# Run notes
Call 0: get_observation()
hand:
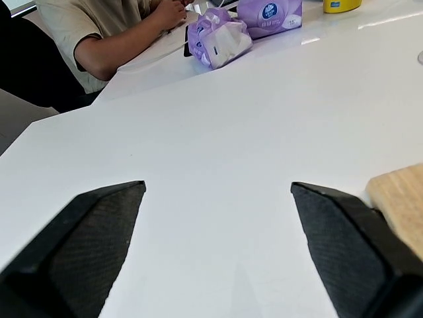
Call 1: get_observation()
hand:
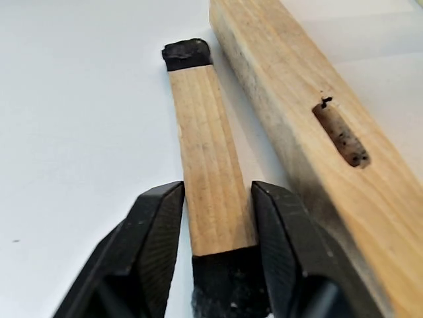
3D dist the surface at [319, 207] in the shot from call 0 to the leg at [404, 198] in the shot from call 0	0.100 meters
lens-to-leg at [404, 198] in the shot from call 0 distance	0.128 meters
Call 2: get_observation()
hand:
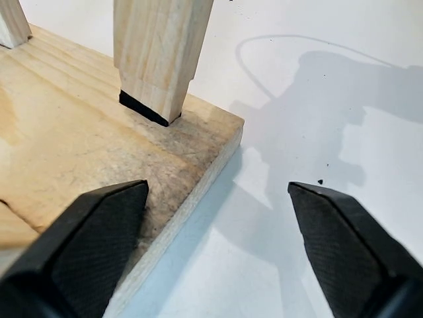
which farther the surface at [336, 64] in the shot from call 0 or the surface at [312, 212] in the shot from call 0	The surface at [336, 64] in the shot from call 0
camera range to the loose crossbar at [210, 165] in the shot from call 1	0.093 meters
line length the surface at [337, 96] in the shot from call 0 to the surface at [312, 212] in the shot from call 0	0.215 meters
